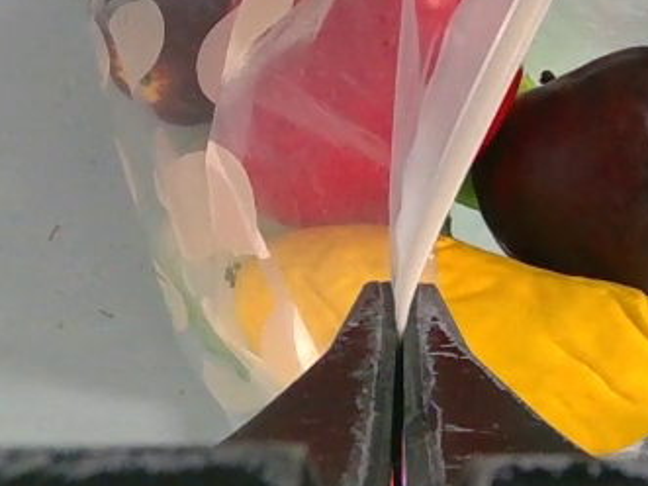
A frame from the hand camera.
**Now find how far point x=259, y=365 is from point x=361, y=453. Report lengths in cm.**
Point x=361, y=453 and point x=259, y=365 are 14.8 cm apart.

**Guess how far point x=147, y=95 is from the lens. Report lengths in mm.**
In this image, the depth of point x=147, y=95 is roughly 261 mm.

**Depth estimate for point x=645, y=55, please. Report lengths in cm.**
The depth of point x=645, y=55 is 21.6 cm.

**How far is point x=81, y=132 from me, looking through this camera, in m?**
The distance from the camera to point x=81, y=132 is 0.339 m.

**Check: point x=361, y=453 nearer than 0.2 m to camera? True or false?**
true

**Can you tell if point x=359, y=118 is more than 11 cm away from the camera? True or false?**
true

